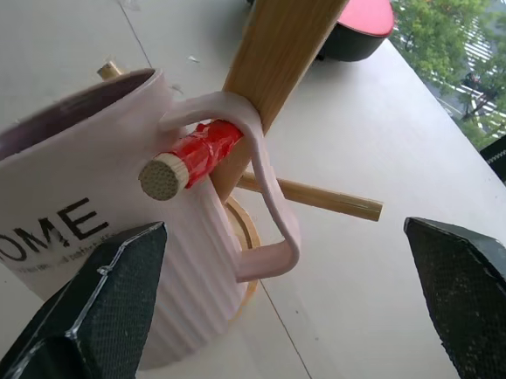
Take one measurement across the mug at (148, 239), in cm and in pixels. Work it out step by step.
True size ≈ 12.1 cm
Endpoints: (76, 94), (201, 345)
Apparent size = √((201 - 76)² + (345 - 94)²) = 280 px
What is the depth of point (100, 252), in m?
0.076
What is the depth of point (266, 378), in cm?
23.6
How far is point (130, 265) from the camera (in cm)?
7.8
